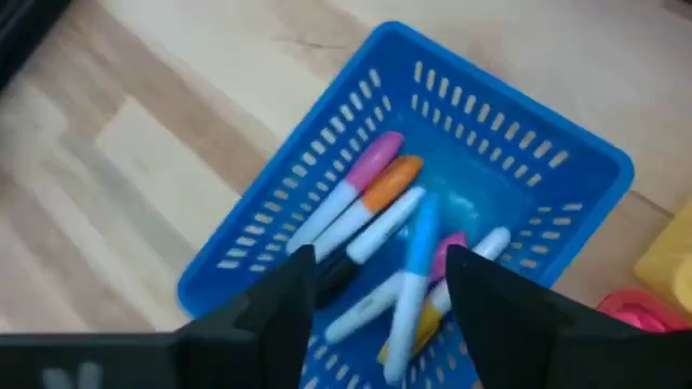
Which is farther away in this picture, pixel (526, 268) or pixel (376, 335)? pixel (376, 335)
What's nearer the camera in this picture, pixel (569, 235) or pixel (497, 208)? pixel (569, 235)
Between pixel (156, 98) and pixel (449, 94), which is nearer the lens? pixel (449, 94)
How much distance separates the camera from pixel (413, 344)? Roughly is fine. about 6 inches
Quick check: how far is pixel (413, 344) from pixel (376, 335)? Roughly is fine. about 1 inch
